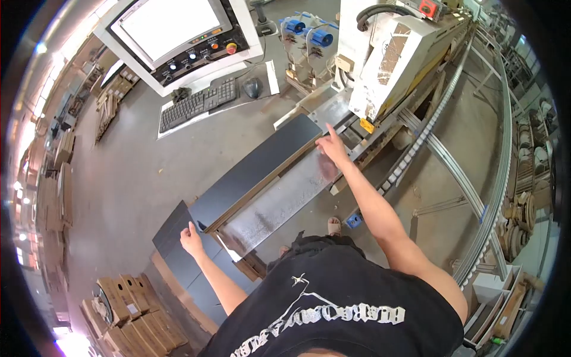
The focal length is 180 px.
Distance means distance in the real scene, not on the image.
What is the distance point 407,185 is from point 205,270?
174.1cm

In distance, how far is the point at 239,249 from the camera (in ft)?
2.071

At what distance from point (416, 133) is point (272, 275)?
93.1cm

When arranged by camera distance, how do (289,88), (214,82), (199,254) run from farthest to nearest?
(289,88), (214,82), (199,254)

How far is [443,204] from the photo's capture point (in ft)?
3.876

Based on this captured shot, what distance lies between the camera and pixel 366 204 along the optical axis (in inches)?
17.41

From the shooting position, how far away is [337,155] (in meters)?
0.505

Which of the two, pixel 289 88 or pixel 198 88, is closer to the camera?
pixel 198 88

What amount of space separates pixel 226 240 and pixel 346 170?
49.5 cm

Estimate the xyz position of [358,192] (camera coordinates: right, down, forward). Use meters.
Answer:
(0.194, 0.031, 0.470)

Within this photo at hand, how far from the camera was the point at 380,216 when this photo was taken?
0.398m

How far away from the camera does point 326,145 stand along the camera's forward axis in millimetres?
535

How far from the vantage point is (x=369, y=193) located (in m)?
0.437

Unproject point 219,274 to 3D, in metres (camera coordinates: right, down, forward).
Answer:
(-0.193, 0.266, 0.447)

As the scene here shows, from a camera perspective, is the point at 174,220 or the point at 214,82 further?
the point at 174,220

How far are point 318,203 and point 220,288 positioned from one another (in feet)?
4.132

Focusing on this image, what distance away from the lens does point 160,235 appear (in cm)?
130.5

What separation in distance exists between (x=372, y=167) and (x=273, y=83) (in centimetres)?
151.1

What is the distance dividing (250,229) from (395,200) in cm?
147.5

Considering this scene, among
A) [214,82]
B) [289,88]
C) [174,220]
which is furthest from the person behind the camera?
[289,88]

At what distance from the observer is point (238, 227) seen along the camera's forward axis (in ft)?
2.133

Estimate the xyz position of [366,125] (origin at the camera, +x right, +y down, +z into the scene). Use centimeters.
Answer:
(29.8, -20.9, 61.7)
